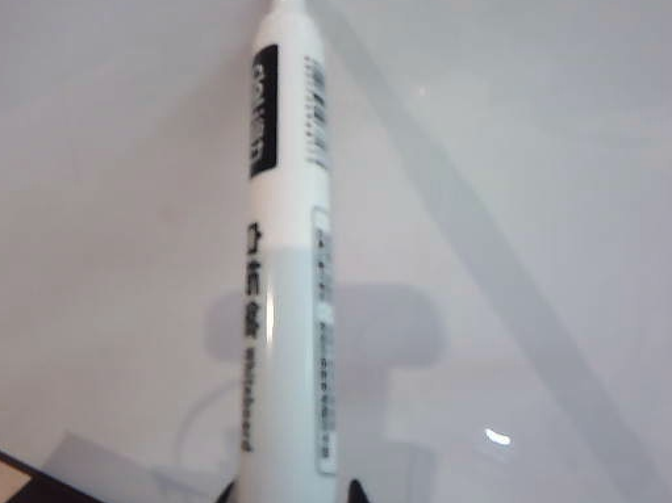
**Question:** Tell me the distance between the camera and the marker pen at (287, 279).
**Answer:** 10.0 cm

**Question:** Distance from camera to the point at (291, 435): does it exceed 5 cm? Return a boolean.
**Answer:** true

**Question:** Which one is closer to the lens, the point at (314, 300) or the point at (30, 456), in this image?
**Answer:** the point at (314, 300)

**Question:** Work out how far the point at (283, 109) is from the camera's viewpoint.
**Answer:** 11.1 cm

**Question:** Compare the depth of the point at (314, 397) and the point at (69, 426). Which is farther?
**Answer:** the point at (69, 426)

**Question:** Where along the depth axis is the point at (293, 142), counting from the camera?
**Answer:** 10.9 cm

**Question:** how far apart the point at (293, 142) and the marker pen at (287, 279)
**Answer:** 2.6 cm

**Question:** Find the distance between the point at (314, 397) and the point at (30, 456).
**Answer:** 40.9 cm

